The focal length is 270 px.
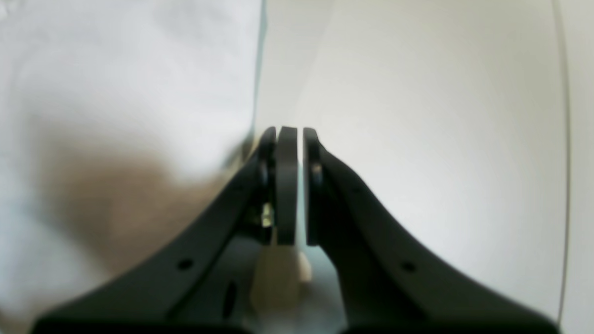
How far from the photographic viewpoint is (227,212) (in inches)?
2.90

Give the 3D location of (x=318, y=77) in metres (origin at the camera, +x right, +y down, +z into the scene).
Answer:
(0.012, -0.049, 0.151)

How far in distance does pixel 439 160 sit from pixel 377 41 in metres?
0.076

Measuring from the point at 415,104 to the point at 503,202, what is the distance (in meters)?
0.068

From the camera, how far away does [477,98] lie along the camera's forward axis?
0.495 ft

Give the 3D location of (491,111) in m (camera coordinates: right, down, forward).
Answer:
(0.107, -0.031, 0.150)

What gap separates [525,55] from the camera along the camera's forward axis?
6.19 inches

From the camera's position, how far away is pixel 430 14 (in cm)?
16.0

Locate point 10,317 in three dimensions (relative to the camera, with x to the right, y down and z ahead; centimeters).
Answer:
(-13.6, 7.2, 12.4)

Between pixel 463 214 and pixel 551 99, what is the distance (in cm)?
8.6

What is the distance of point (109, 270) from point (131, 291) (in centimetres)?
10.3

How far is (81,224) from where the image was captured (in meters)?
0.131

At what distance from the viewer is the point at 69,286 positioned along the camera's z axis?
12.7 centimetres

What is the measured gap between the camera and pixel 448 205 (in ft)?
0.462

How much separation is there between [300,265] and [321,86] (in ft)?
0.314

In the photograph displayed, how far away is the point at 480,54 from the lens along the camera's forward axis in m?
0.156

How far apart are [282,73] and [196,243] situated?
11.3 centimetres

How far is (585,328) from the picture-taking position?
0.432ft
